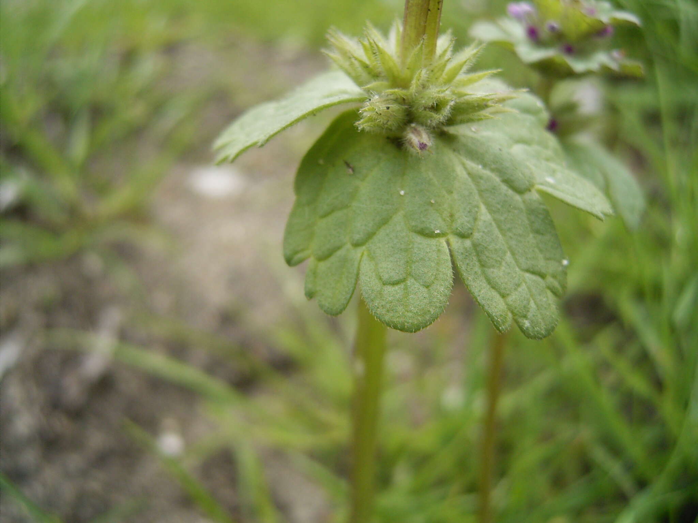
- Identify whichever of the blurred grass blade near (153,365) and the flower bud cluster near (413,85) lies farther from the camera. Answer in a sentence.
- Of the blurred grass blade near (153,365) and the flower bud cluster near (413,85), the more distant from the viewpoint is the blurred grass blade.
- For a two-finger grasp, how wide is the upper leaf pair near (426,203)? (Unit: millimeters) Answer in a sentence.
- The estimated width of the upper leaf pair near (426,203) is 29 millimeters.
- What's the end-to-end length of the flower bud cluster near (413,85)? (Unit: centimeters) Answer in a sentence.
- In real life, the flower bud cluster near (413,85) is about 1.5 centimeters long.
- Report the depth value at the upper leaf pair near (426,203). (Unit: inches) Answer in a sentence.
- In this image, the depth of the upper leaf pair near (426,203) is roughly 2.8 inches.
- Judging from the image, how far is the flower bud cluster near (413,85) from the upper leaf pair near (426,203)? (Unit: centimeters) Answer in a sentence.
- The 3D distance between the flower bud cluster near (413,85) and the upper leaf pair near (426,203) comes to 0.9 centimeters.
